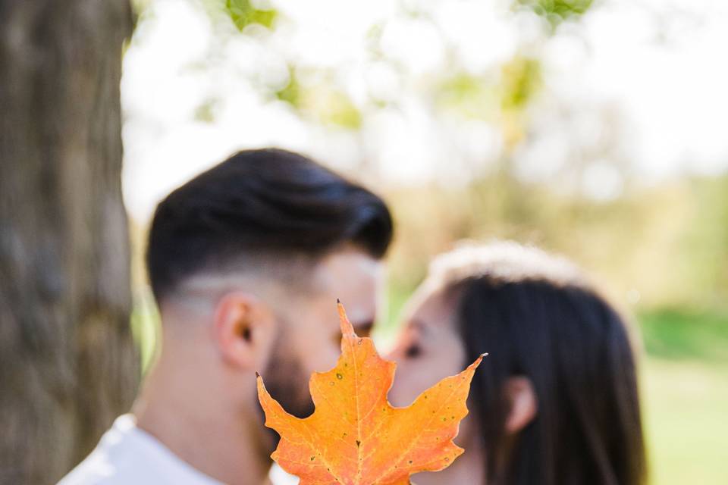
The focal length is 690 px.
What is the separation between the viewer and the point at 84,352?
109 inches

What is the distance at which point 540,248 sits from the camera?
258cm

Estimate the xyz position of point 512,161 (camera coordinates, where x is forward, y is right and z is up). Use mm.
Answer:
(13352, 2872, 1565)

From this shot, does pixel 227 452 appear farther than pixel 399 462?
Yes

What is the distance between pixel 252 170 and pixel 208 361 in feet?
1.69

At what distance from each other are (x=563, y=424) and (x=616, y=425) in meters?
0.19

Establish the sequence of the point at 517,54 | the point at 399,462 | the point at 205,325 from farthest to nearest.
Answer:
the point at 517,54 > the point at 205,325 > the point at 399,462

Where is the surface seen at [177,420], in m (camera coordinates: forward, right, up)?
(1.71, -0.46, -0.44)

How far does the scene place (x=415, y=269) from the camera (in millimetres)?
13562

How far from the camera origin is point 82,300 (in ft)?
9.09

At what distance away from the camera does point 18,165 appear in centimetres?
266

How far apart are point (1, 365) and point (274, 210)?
1.46 metres

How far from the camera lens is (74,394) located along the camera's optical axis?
2.73 metres

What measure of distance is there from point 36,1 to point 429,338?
6.62 feet

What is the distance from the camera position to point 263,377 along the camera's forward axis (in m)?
1.74

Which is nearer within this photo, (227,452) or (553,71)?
(227,452)

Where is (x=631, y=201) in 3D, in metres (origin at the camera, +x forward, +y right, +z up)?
(13.98, 5.42, 0.84)

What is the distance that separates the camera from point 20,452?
2.62 meters

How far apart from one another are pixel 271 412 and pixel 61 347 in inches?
94.3

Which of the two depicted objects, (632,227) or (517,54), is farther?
(632,227)

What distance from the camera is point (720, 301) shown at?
15945 mm

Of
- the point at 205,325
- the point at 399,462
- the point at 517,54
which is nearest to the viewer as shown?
the point at 399,462

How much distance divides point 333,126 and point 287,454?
464 cm
